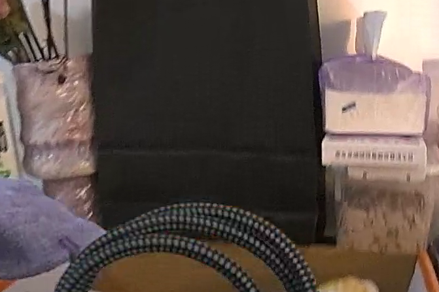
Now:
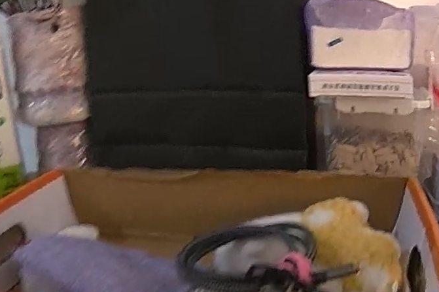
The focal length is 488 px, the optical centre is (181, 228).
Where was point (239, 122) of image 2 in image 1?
[249, 184]
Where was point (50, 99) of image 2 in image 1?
[56, 153]
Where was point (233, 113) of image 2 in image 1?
[243, 174]
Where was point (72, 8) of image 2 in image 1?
[79, 58]
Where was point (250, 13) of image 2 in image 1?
[262, 73]
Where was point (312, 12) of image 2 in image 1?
[326, 75]
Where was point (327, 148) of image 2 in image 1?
[337, 212]
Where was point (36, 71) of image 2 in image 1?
[43, 123]
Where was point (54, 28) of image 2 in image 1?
[60, 80]
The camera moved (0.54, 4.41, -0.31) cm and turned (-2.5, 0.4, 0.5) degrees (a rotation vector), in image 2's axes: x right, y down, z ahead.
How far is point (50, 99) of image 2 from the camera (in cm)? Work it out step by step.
In image 1: (56, 153)
Lens distortion: too large to triangulate
Depth ≈ 57.7 cm
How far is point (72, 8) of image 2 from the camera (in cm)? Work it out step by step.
In image 1: (79, 58)
Lens distortion: too large to triangulate
Depth ≈ 54.1 cm
